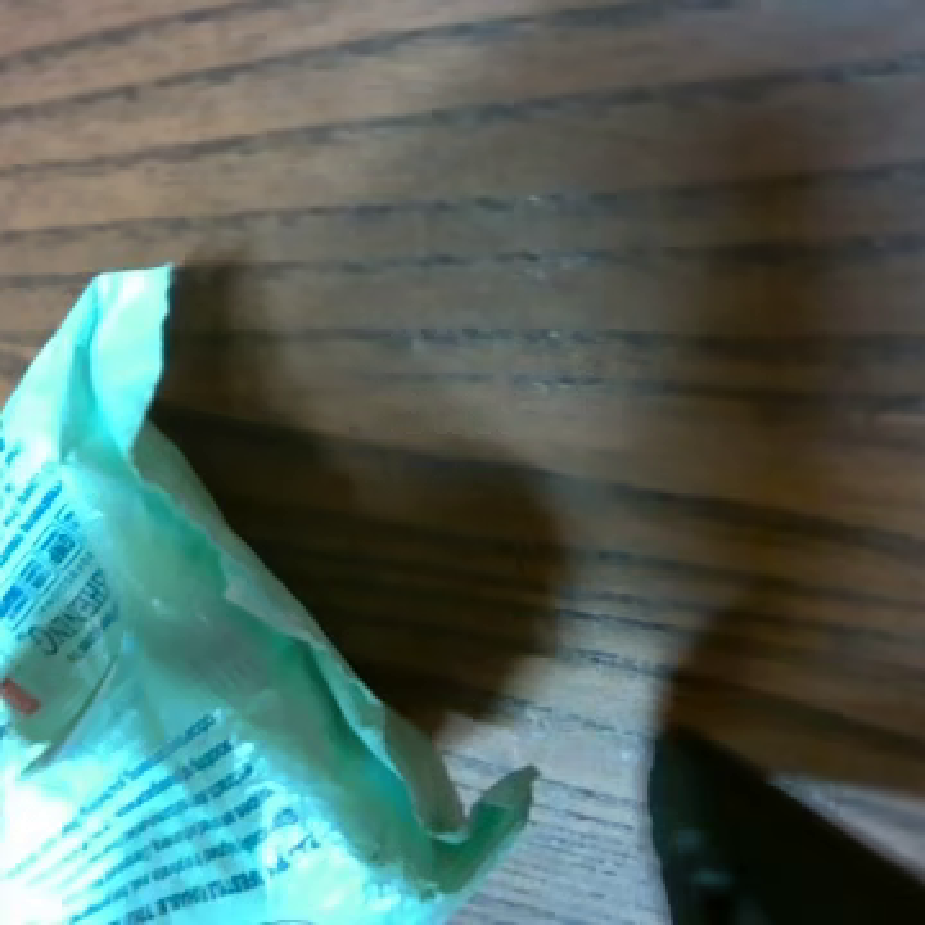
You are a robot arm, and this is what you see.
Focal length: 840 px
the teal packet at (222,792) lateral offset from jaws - Left 1.3 cm
